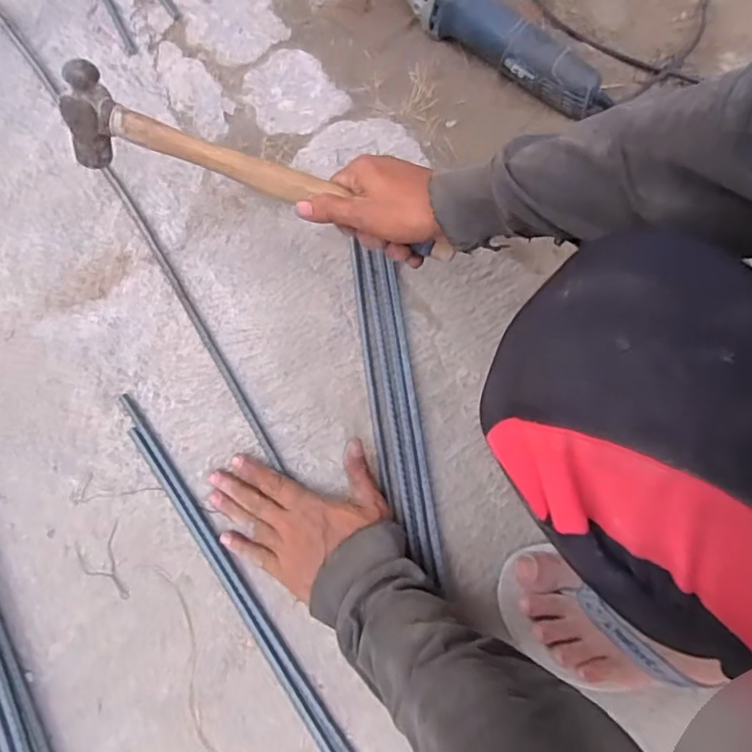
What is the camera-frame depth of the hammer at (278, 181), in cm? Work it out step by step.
Opposite edges: (62, 67), (449, 256)
True span parallel to the image plane: about 35.7 cm
Span in the image = sqrt((449 - 62)^2 + (256 - 67)^2) = 431 px
Focal length: about 610 px
Distance from the camera = focal length * true span / span in the image = 610 * 35.7 / 431 = 50.5 cm
